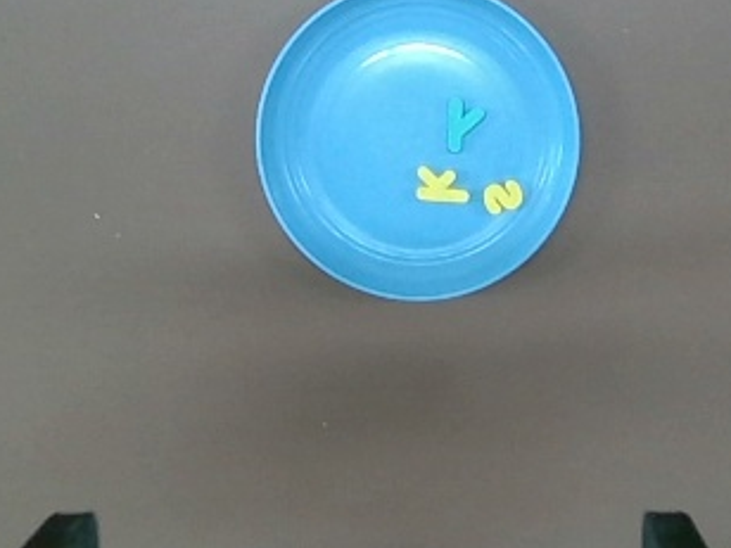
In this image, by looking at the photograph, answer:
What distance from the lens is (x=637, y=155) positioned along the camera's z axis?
57.0 centimetres

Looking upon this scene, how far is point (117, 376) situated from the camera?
0.635 m

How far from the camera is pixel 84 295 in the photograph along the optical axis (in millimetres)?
623

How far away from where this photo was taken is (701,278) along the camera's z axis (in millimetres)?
586

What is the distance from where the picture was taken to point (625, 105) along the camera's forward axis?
22.15 inches

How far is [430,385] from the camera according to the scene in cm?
61.9

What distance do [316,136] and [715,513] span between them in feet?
1.213

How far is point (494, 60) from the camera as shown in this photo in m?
0.553

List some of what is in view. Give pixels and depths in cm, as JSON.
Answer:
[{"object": "blue plate", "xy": [378, 117], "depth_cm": 57.0}]

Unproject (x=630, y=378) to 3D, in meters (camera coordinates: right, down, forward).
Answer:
(0.175, 0.069, 0.607)

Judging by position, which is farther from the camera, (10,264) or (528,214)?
(10,264)

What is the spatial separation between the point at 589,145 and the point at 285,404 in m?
0.263

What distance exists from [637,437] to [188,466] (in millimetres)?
303

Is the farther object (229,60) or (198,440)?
(198,440)

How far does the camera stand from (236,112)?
58.4 centimetres

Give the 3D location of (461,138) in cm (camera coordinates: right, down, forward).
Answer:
(6.0, -8.5, 56.8)

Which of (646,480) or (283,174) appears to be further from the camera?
(646,480)

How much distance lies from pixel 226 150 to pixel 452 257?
0.521 ft
